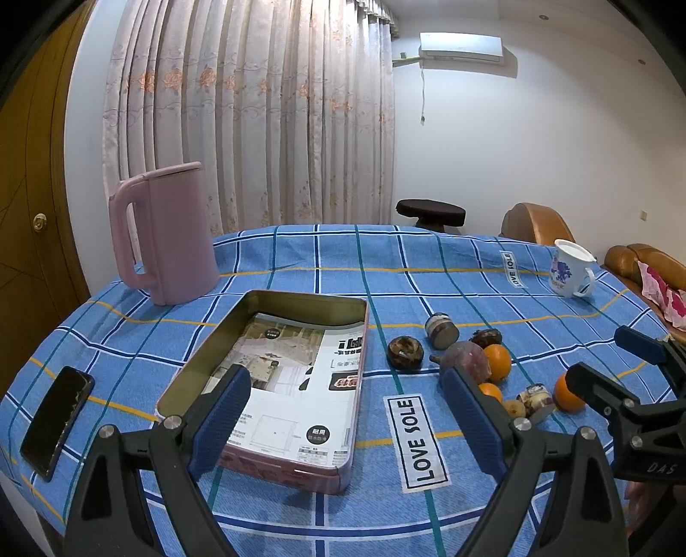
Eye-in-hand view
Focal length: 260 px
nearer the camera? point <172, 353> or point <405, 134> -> Point <172, 353>
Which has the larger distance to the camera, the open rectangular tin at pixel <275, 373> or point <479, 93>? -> Point <479, 93>
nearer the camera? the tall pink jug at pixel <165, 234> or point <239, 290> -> The tall pink jug at pixel <165, 234>
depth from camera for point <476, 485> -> Around 14.3 centimetres
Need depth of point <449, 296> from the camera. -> Around 39.8 centimetres
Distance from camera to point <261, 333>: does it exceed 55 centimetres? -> Nope
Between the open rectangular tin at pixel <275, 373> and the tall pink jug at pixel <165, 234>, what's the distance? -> Around 26.5 centimetres
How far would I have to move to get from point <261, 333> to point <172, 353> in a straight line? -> Around 11.7 centimetres
